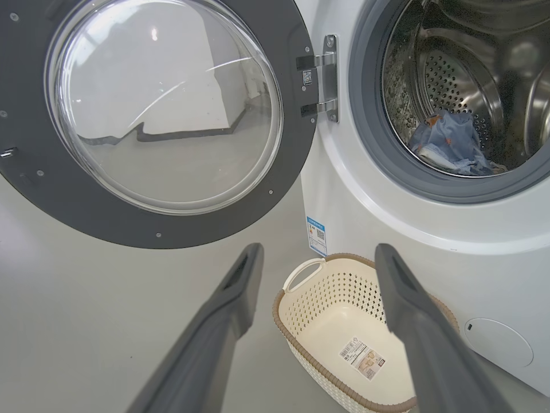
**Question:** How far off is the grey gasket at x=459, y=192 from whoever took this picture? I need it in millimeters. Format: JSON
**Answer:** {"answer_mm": 366}

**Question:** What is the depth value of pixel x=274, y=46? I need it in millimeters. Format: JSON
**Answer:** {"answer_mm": 384}

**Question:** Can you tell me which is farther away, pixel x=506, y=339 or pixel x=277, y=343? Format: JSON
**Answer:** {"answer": "pixel x=277, y=343"}

